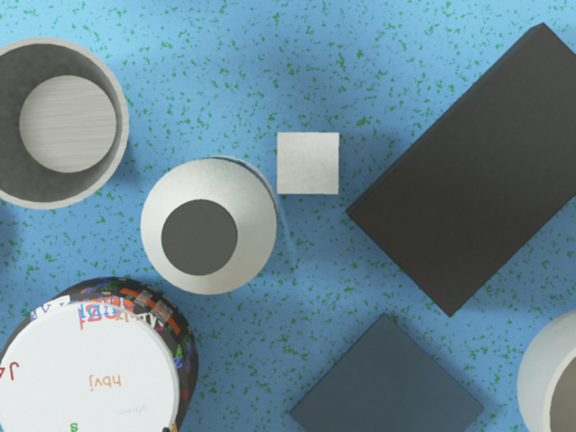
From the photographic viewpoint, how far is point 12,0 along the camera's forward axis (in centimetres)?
101.4

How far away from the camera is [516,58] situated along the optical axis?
3.146 ft

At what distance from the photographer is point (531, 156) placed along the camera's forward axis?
3.152ft

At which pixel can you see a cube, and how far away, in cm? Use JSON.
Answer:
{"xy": [307, 163], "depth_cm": 98.7}

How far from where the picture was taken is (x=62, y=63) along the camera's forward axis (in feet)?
3.19

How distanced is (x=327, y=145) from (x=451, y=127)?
0.07 m

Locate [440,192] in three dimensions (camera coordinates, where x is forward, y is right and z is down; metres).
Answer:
(0.962, 0.074, -0.011)

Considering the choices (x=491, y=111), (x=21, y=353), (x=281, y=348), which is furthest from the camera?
(x=281, y=348)

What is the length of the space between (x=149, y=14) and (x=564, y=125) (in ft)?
0.72

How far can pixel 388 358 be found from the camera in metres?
1.01

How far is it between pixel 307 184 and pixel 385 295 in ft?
0.25

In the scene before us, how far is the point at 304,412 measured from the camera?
3.322ft

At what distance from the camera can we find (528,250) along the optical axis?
101.9 cm

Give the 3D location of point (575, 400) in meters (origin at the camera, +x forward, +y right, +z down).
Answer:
(1.018, 0.147, 0.094)

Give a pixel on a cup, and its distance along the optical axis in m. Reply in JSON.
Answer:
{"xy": [57, 122], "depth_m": 1.013}

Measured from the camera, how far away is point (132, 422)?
2.932 ft

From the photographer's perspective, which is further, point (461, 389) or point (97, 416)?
point (461, 389)

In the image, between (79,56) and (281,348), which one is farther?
(281,348)

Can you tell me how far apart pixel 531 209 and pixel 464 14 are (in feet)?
0.38
